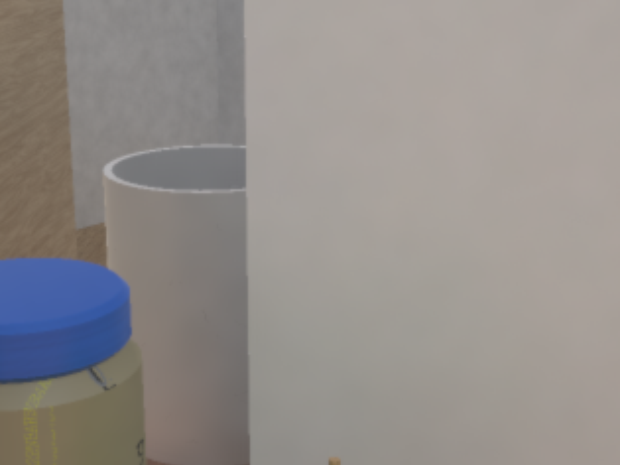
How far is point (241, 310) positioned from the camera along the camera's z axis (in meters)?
0.416

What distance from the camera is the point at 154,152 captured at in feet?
1.529

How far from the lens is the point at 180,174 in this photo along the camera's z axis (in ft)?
1.557

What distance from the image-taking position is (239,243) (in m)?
0.409

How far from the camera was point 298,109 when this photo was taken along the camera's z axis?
325 mm

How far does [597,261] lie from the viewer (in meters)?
0.318

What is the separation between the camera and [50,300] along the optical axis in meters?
0.288
